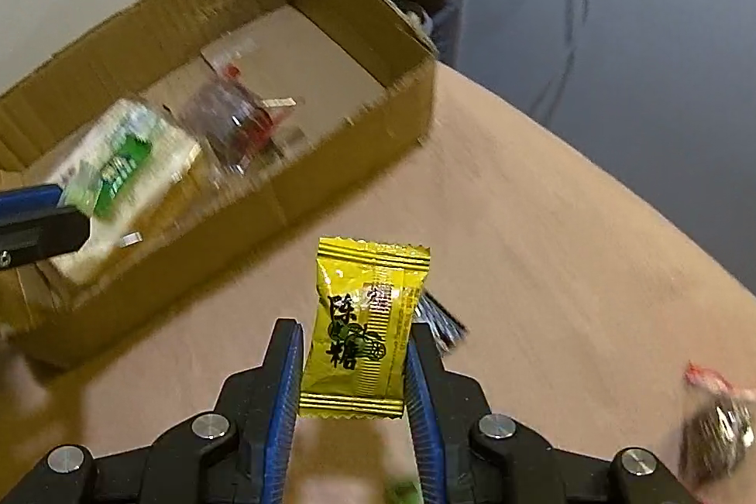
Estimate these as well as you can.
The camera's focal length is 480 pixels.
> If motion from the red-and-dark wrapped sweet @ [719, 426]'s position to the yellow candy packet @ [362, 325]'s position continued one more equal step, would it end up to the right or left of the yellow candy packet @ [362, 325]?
left
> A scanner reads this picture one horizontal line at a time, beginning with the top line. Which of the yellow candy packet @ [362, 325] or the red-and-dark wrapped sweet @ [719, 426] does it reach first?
the yellow candy packet
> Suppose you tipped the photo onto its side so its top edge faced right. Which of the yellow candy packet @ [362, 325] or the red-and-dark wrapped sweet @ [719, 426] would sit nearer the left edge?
the red-and-dark wrapped sweet
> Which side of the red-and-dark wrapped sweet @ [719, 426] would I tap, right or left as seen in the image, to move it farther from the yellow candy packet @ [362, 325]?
left
